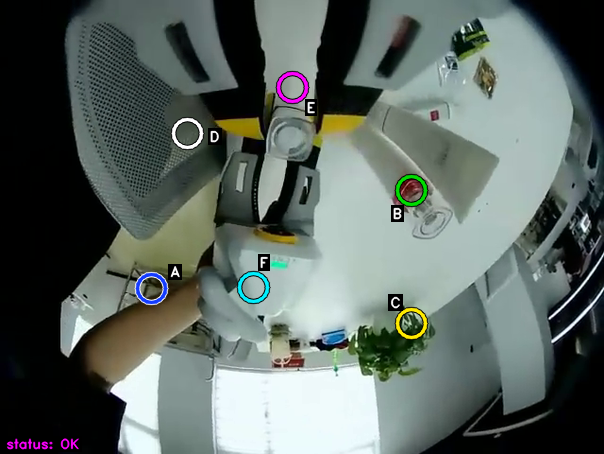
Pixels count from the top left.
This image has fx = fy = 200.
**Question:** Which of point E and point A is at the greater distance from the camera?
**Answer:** point A

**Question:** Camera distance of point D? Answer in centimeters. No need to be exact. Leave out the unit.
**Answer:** 21

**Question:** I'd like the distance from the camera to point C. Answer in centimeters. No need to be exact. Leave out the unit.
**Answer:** 66

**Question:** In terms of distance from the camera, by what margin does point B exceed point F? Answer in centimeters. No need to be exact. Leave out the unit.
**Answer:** 5

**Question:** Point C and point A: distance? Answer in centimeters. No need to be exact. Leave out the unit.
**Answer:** 277

